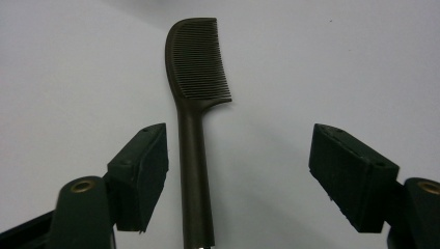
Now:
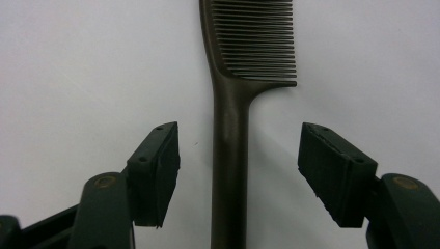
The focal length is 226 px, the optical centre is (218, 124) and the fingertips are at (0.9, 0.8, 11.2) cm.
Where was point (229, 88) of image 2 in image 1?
[186, 105]
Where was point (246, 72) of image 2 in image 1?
[196, 93]
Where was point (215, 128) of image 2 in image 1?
[180, 138]
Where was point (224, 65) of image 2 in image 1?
[181, 89]
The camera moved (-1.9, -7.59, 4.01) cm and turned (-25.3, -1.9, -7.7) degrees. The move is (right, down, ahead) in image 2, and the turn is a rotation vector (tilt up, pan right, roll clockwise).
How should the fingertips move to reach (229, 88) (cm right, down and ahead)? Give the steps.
In image 1: (186, 105)
Lens distortion: small
Corrected for the turn = (186, 105) rotated by (25.3, 1.9, 7.7) degrees = (200, -11)
Parallax in y = -11 - 88 = -99 px
Pixels from centre = -11 - 124 = -135 px
Depth = (focal length * move down - pixels from centre * move ahead) / parallax = (226 * (-7.59) - (-135) * 4.01) / (-99) = (-1715.34 - (-541.35)) / (-99) = -1173.99 / (-99) = 11.9 cm
Right of the camera = (x - centre x) * depth / focal length = (229 - 218) * 11.9 / 226 = 0.6 cm
Down from the camera = (y - centre y) * depth / focal length = (88 - 124) * 11.9 / 226 = -1.9 cm
Offset = (right, down, depth) - fingertips = (0.6, -1.9, 11.9) - (0.9, 0.8, 11.2) = (-0.3, -2.7, 0.7) cm
Is that point where the fingertips would close? no
